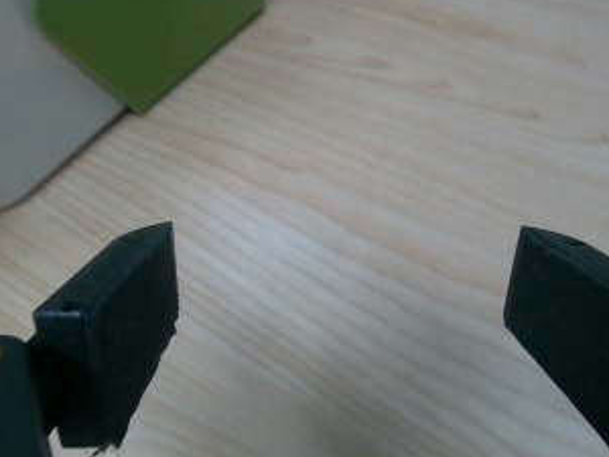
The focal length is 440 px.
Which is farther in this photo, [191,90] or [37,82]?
[191,90]

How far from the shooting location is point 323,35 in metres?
0.269

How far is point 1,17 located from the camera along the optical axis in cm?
15.3

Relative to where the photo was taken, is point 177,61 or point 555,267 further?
point 177,61

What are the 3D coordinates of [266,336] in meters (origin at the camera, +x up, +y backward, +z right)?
(-0.040, -0.164, -0.014)

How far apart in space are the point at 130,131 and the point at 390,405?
0.176 meters

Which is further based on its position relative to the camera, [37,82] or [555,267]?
[37,82]

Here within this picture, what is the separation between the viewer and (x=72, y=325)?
6.2 cm

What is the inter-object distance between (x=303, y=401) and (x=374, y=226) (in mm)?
78

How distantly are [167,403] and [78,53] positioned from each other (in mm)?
143

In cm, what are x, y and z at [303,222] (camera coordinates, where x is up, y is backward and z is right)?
(0.3, -19.1, 0.0)

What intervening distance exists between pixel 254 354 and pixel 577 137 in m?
0.187

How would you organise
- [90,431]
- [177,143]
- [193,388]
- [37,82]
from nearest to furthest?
[90,431], [193,388], [37,82], [177,143]

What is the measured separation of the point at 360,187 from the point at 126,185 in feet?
0.353

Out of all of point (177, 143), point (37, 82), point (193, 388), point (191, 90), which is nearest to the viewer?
point (193, 388)

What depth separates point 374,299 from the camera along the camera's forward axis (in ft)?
0.561

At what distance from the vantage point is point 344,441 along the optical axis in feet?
0.472

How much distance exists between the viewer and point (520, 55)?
0.256 meters

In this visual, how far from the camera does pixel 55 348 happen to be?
6.3 centimetres

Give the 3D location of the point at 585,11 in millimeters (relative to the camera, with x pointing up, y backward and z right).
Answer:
(138, -283, 179)

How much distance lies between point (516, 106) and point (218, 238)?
0.549 ft

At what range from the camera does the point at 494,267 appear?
179 millimetres

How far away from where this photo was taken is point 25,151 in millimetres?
186
